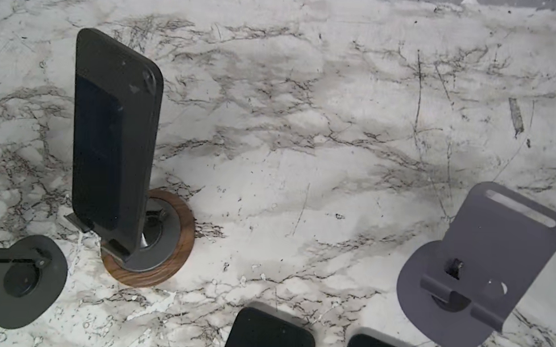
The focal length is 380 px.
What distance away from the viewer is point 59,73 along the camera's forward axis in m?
0.504

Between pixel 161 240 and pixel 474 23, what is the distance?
425 mm

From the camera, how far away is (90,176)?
289mm

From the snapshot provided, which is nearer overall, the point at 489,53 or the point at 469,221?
the point at 469,221

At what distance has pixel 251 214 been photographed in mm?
381

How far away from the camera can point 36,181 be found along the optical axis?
1.403 ft

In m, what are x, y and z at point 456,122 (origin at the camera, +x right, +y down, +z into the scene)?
(0.187, -0.049, 0.408)

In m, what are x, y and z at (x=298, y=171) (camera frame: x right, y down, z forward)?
(0.020, 0.000, 0.399)

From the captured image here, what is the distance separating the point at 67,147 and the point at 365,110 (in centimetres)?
34.2

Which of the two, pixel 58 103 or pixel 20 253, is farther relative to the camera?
pixel 58 103

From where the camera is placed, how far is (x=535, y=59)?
436mm

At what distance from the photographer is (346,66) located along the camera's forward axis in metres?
0.459

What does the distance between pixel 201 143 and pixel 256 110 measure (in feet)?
0.236

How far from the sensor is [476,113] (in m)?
0.410

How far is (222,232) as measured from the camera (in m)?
0.374

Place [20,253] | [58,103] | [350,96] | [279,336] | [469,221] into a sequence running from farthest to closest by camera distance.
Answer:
1. [58,103]
2. [350,96]
3. [20,253]
4. [279,336]
5. [469,221]

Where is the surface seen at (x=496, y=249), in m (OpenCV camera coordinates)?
(0.146, 0.048, 0.254)

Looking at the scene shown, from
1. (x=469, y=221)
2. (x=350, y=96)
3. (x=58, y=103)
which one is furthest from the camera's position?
(x=58, y=103)

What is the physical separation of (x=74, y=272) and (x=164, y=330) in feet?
0.366

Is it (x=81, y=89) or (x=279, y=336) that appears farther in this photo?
(x=279, y=336)

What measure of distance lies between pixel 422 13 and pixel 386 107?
5.53 inches

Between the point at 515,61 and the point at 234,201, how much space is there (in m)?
0.343

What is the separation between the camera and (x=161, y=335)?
0.332 metres
